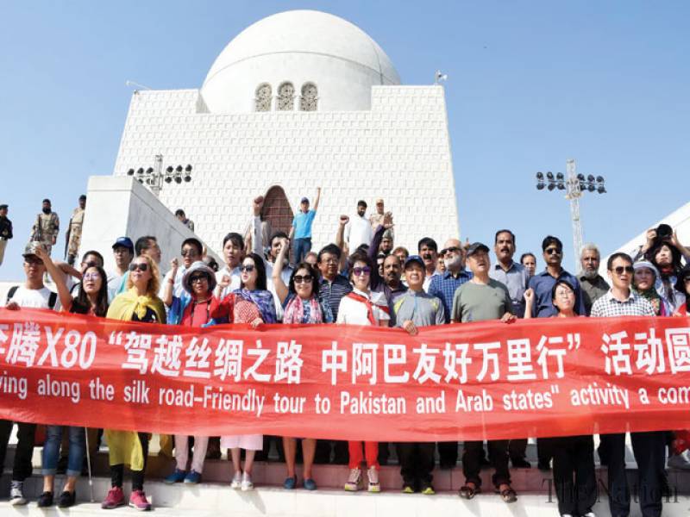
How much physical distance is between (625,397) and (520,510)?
3.28 ft

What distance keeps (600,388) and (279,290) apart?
2.42 metres

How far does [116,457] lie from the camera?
3.80 meters

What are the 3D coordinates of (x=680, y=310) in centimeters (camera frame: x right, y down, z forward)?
(249, 39, 415)

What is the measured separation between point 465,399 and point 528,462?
0.92 metres

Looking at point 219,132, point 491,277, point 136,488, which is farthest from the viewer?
point 219,132

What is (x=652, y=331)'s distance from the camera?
3758mm

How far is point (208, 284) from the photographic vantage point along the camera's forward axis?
4230 mm

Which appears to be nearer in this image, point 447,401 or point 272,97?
point 447,401

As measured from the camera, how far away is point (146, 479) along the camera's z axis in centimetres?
397

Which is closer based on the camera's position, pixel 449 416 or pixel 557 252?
pixel 449 416

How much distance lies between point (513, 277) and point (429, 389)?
1522 millimetres

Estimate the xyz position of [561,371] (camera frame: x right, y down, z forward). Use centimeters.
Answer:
(145, 76, 372)

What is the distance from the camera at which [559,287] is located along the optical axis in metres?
4.05

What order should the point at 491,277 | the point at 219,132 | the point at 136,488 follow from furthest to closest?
the point at 219,132 > the point at 491,277 > the point at 136,488

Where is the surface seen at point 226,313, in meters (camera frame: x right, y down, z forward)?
(-0.90, 0.41, 4.21)

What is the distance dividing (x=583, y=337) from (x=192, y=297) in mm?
2843

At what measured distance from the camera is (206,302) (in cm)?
425

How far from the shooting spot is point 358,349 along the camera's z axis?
3.92m

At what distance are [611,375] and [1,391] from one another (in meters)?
4.22

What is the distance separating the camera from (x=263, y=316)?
416cm

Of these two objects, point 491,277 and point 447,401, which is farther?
point 491,277

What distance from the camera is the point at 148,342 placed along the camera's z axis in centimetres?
402
